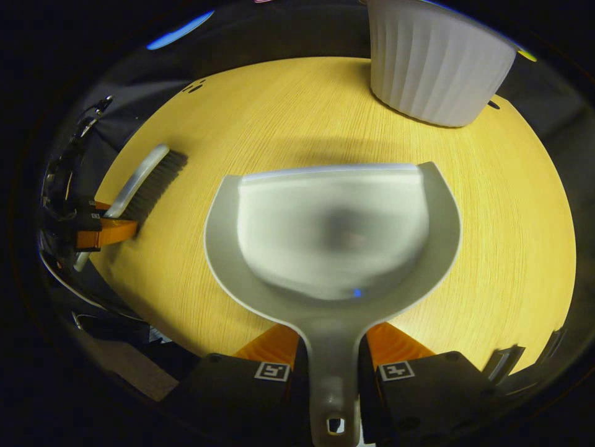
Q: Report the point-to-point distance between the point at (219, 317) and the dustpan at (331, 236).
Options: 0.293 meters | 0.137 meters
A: 0.137 meters
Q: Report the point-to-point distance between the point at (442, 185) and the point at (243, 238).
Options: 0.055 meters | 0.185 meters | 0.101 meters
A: 0.185 meters
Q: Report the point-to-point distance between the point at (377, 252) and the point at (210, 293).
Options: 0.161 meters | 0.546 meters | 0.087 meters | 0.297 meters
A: 0.161 meters
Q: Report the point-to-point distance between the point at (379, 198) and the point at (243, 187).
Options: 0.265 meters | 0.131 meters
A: 0.131 meters
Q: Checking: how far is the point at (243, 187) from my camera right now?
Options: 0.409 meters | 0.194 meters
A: 0.194 meters
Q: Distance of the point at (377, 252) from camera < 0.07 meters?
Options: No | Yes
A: No
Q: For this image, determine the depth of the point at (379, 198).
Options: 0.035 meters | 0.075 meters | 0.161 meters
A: 0.161 meters
